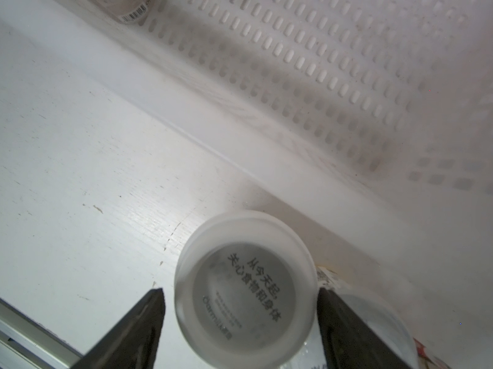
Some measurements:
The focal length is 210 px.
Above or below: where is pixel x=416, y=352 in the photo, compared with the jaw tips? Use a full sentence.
In the photo, pixel x=416, y=352 is below the jaw tips.

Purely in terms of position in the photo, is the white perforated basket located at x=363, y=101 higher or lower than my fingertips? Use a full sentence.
The white perforated basket located at x=363, y=101 is higher in the photo.

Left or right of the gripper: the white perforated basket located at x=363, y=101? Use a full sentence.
With respect to the fingers, the white perforated basket is located on the right.

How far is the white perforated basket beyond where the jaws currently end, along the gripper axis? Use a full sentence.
The axial distance from the jaws to the white perforated basket is 104 mm.

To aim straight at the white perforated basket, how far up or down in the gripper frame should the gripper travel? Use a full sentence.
In the end effector frame, the vertical misalignment between the approach axis and the white perforated basket is 69 mm up.

